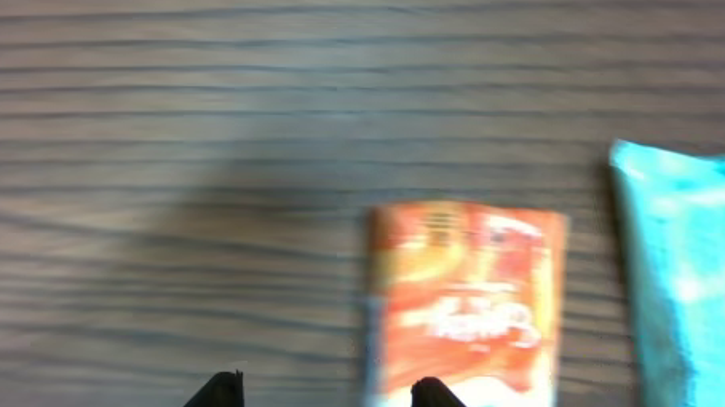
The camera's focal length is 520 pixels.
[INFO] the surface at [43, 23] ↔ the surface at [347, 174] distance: 10.3 cm
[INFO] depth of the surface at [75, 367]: 15.1 cm
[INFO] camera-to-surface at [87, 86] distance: 15.2 cm
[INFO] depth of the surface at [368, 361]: 16.7 cm
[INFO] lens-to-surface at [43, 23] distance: 15.0 cm
